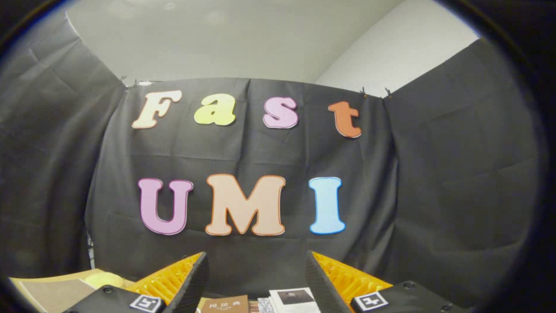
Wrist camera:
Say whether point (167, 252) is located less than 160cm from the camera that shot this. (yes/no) Yes
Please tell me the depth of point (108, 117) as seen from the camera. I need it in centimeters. Maybe 91.8cm.
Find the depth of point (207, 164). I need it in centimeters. Depth: 92.1cm.
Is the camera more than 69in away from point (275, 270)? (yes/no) No
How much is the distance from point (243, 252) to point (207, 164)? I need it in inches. Somewhere around 20.5in.
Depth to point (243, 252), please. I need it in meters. Maybe 0.767m.
